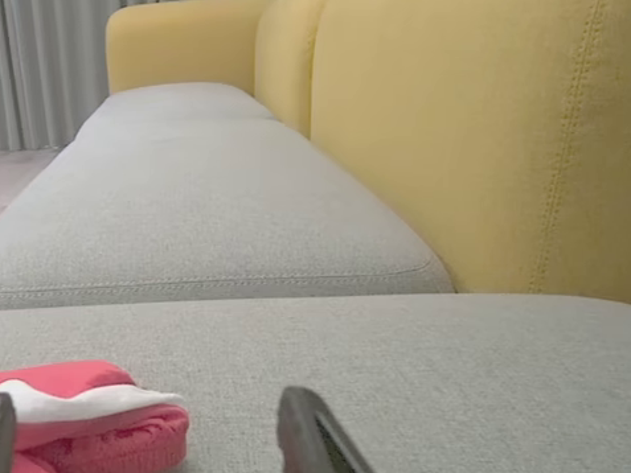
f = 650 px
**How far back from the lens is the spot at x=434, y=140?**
86.2 centimetres

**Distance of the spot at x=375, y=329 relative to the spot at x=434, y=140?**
46.4 centimetres

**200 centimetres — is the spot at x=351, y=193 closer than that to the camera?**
yes

